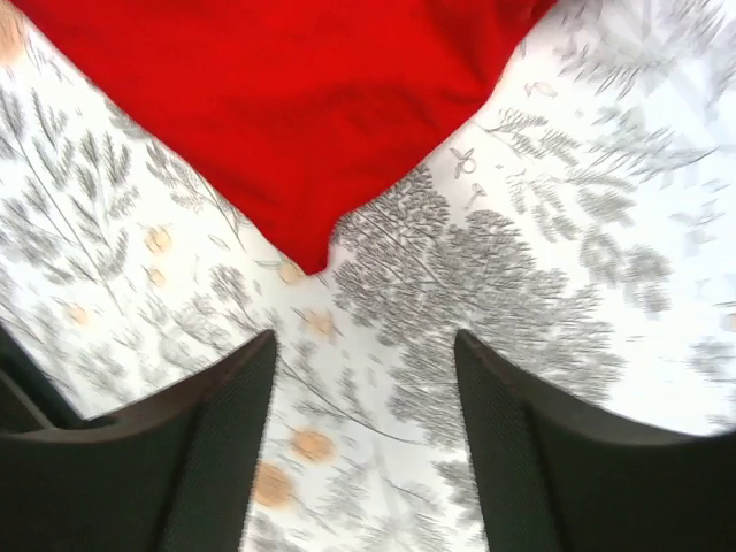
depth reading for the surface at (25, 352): 25.2 cm
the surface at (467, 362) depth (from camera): 13.4 cm
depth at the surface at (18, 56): 20.7 cm
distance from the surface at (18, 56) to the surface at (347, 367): 21.0 cm
